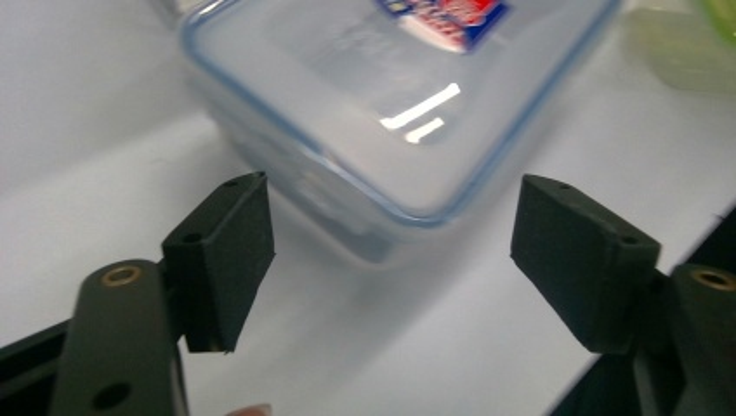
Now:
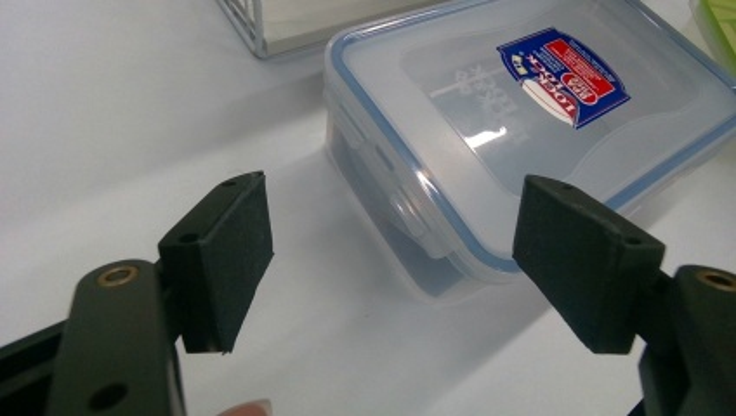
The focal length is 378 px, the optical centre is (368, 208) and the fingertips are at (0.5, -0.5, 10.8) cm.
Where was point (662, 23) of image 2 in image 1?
out of view
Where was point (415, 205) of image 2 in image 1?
[324, 188]
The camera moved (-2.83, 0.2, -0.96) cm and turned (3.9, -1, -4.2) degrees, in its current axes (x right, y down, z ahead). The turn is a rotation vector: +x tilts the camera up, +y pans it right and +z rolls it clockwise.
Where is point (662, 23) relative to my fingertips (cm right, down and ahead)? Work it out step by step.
In image 1: out of view, so can't triangulate
Depth ≈ 21.1 cm
Right of the camera ≈ 16.6 cm
Down from the camera ≈ -10.5 cm
Offset = (right, down, depth) - fingertips = (16.6, -10.5, 21.1) - (0.5, -0.5, 10.8) = (16.1, -10.0, 10.3) cm
Between the fingers? no
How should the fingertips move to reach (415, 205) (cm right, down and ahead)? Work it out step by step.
In image 1: (324, 188)
Lens distortion: small
Without the rotation = (324, 188) rotated by (-3.9, 1, 4.2) degrees = (331, 211)
Parallax in x = 331 - 415 = -84 px
Pixels from centre = 331 - 368 = -37 px
Depth = (focal length × move right - pixels from centre × move ahead) / parallax = (378 × (-2.83) - (-37) × (-0.96)) / (-84) = (-1069.74 - 35.52) / (-84) = -1105.26 / (-84) = 13.2 cm
Right of the camera = (x - centre x) × depth / focal length = (415 - 368) × 13.2 / 378 = 1.6 cm
Down from the camera = (y - centre y) × depth / focal length = (205 - 208) × 13.2 / 378 = -0.1 cm
Offset = (right, down, depth) - fingertips = (1.6, -0.1, 13.2) - (0.5, -0.5, 10.8) = (1.1, 0.4, 2.4) cm
Between the fingers? no
